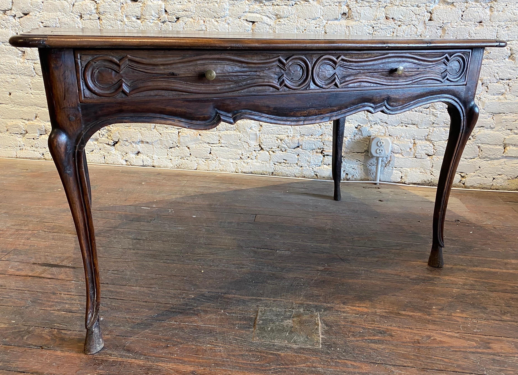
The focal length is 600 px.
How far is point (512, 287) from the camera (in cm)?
218.2
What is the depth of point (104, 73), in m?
1.672
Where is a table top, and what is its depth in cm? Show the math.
Position in the image: (226, 38)
Edges: (12, 38), (505, 42)
Size in the image = sqrt((505 - 12)^2 + (42 - 38)^2) = 493 px
Physical size ≈ 142.2 cm
Depth = focal length * physical size / size in the image = 600 * 142.2 / 493 = 173.1 cm
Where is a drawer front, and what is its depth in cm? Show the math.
Position in the image: (259, 72)
Edges: (79, 75), (467, 69)
Size in the image = sqrt((467 - 79)^2 + (75 - 69)^2) = 388 px
Physical size ≈ 114.8 cm
Depth = focal length * physical size / size in the image = 600 * 114.8 / 388 = 177.5 cm
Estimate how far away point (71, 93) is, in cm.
165.3
